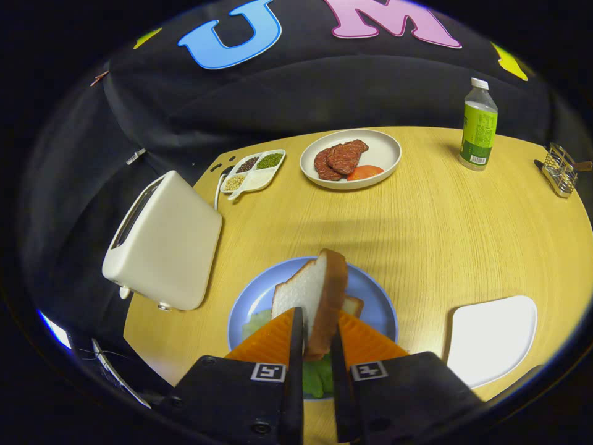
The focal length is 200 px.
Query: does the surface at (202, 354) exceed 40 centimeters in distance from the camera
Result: no
